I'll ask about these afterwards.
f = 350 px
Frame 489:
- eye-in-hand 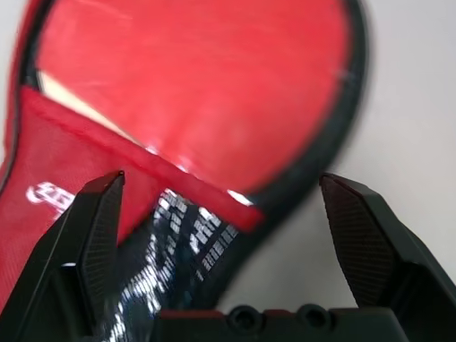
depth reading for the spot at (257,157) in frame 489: 0.198 m.
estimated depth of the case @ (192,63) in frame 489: 0.204 m.
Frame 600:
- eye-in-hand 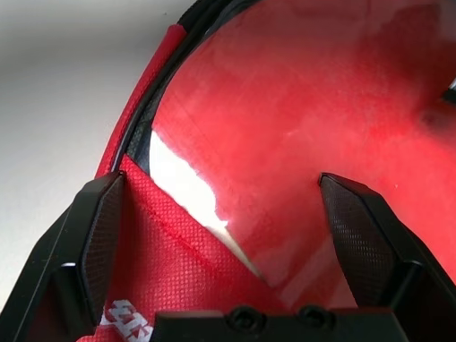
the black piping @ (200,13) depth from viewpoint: 0.146 m.
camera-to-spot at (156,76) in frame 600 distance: 0.139 m.
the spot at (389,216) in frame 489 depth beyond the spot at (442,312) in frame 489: 0.020 m.
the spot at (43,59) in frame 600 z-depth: 0.145 m.
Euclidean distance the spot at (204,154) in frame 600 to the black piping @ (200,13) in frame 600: 0.061 m.
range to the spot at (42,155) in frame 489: 0.191 m.
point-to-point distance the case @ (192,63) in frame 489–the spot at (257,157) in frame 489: 0.067 m.
